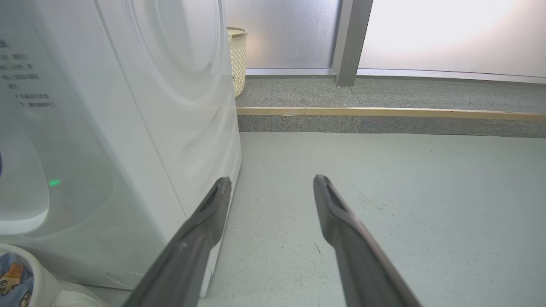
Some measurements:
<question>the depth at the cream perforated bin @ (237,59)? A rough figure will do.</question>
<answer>78 cm.</answer>
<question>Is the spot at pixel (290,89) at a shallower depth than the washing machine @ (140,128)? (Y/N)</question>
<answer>N.</answer>
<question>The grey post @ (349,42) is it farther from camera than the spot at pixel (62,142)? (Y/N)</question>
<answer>Y.</answer>
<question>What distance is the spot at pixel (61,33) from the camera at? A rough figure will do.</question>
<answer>13 cm.</answer>
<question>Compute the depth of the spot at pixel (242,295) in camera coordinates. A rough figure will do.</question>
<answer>43 cm.</answer>
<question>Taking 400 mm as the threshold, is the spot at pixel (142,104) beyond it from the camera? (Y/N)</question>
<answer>N.</answer>
